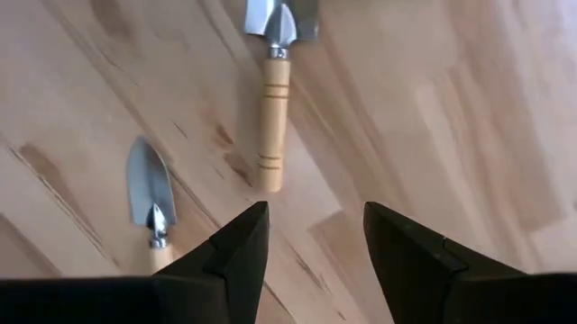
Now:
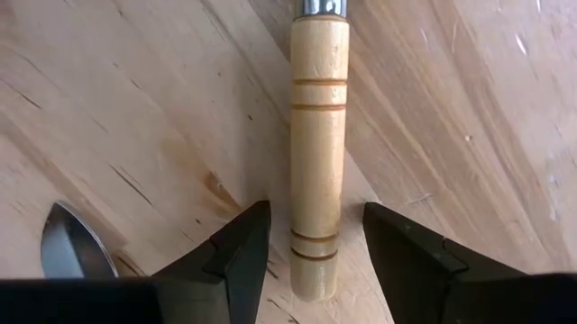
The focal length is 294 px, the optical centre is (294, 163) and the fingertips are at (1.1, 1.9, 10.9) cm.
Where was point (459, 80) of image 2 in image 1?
[342, 89]
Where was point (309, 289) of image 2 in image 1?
[266, 185]
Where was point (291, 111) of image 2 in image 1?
[262, 97]
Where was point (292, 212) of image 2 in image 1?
[260, 146]
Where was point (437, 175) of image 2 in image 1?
[333, 134]
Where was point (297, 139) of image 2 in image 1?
[263, 109]
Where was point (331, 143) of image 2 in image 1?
[278, 111]
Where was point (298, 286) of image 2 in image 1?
[259, 184]
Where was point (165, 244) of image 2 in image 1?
[192, 162]
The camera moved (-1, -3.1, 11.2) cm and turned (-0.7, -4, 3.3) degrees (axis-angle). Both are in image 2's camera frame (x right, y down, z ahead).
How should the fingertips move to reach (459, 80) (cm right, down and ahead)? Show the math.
Match in image 1: (342, 89)
Lens distortion: small
Corrected for the turn = (342, 89) rotated by (0.7, 4, -3.3) degrees = (359, 81)
Shift in x = 359 - 459 = -100 px
Pixels from centre = 359 - 294 = 65 px
Depth = (focal length * move right - pixels from centre * move ahead) / shift = (294 * (-1) - 65 * 11.2) / (-100) = (-294 - 728) / (-100) = -1022 / (-100) = 10.2 cm
Right of the camera = (x - centre x) * depth / focal length = (459 - 294) * 10.2 / 294 = 5.7 cm
Down from the camera = (y - centre y) * depth / focal length = (80 - 163) * 10.2 / 294 = -2.9 cm
From the fingertips = (right, down, depth) - fingertips = (5.7, -2.9, 10.2) - (1.1, 1.9, 10.9) = (4.6, -4.8, -0.7) cm
If I closed now, would that point be between the fingertips? no
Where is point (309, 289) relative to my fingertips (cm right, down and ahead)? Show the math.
Match in image 1: (266, 185)
Lens distortion: small
Corrected for the turn = (266, 185) rotated by (0.7, 4, -3.3) degrees = (288, 182)
Shift in y = 182 - 289 = -107 px
Pixels from centre = 182 - 163 = 19 px
Depth = (focal length * move down - pixels from centre * move ahead) / shift = (294 * (-3.1) - 19 * 11.2) / (-107) = (-911.4 - 212.8) / (-107) = -1124.2 / (-107) = 10.5 cm
Right of the camera = (x - centre x) * depth / focal length = (309 - 294) * 10.5 / 294 = 0.5 cm
Down from the camera = (y - centre y) * depth / focal length = (289 - 163) * 10.5 / 294 = 4.5 cm
From the fingertips = (right, down, depth) - fingertips = (0.5, 4.5, 10.5) - (1.1, 1.9, 10.9) = (-0.6, 2.6, -0.4) cm
If I closed now, would that point be between the fingertips? no
